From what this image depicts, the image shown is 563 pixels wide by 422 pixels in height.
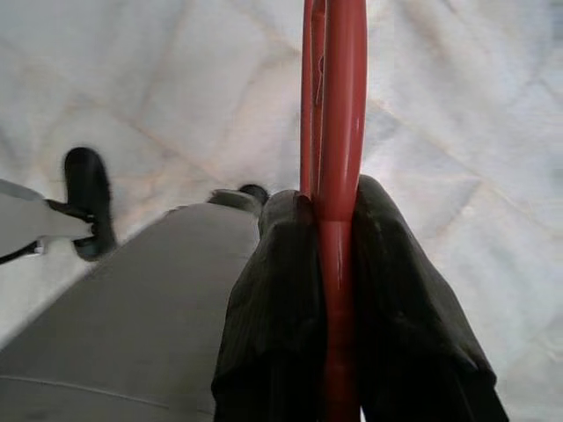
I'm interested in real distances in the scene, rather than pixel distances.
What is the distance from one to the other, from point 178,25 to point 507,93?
1.846ft

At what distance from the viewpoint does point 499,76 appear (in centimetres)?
60.3

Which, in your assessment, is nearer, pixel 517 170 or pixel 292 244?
pixel 292 244

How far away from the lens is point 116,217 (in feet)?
1.969

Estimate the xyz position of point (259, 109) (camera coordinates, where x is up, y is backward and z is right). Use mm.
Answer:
(161, -584, -36)

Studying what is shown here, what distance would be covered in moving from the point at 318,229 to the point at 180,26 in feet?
1.948

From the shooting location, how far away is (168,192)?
23.56 inches

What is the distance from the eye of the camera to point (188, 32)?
56.3cm

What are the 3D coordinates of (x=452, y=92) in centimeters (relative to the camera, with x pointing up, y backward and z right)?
(19.5, -60.1, 29.1)

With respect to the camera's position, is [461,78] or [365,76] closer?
[365,76]

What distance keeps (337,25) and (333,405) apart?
0.072m

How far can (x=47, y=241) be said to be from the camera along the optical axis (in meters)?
0.597

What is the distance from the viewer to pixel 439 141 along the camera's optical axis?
0.611 metres

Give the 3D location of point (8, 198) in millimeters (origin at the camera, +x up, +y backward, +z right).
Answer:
(10, -392, -303)

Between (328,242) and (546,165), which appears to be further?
(546,165)

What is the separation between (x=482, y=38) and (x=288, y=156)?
0.381 metres

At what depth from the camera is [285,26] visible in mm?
569

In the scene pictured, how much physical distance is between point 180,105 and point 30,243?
11.51 inches

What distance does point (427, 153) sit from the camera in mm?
612

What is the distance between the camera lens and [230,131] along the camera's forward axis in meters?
0.588

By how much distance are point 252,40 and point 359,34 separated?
1.821ft
